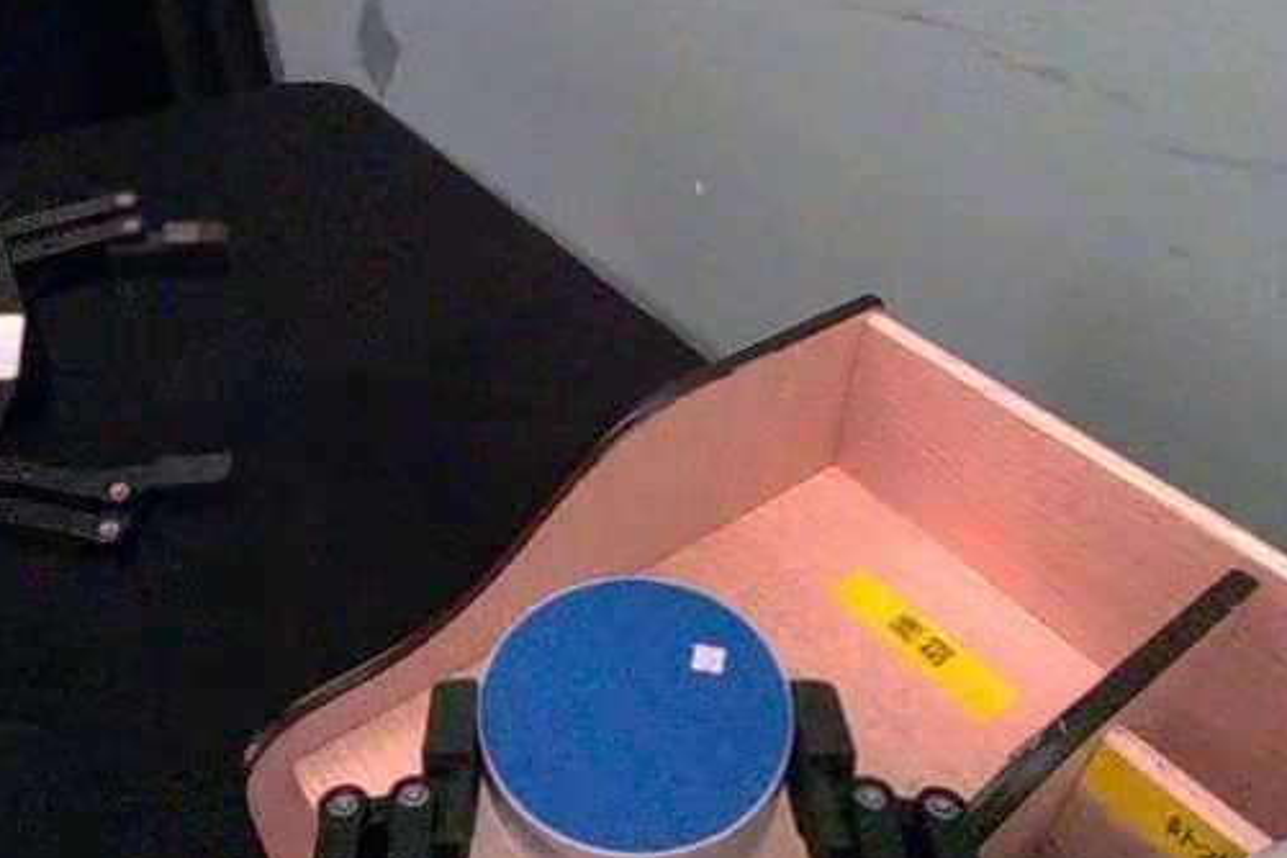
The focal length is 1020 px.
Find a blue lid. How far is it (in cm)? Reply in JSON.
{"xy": [630, 712], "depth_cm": 14.9}
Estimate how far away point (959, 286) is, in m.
0.35
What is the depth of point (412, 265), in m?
0.55
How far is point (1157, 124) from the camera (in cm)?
27.2
